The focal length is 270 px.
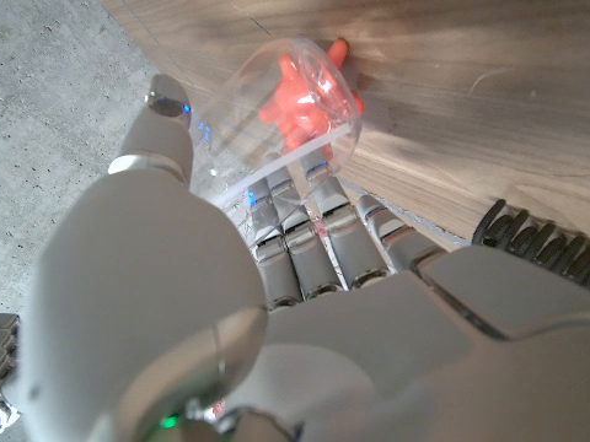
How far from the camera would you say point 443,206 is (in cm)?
23.2

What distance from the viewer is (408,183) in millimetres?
241

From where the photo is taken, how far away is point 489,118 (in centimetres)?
13.9

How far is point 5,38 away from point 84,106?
0.157 metres

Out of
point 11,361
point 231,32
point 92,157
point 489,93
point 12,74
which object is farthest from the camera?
point 92,157

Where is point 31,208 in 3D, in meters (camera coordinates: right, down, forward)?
(-0.657, -0.030, 0.623)

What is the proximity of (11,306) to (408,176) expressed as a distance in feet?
3.306

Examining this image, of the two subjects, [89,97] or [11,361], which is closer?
[11,361]

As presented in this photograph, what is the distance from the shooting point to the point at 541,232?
0.532 ft

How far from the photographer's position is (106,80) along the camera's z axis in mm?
620

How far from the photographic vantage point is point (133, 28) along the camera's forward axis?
0.519 metres

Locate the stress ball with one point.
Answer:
(302,95)

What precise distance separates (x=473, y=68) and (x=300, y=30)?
10.8 cm

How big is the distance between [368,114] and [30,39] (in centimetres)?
72.6

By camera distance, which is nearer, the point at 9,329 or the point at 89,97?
the point at 9,329

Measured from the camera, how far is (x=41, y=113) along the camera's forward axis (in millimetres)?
571

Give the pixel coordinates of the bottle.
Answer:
(266, 104)

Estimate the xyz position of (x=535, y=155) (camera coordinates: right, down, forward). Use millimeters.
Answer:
(110, -28, 138)

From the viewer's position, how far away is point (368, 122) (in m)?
0.213
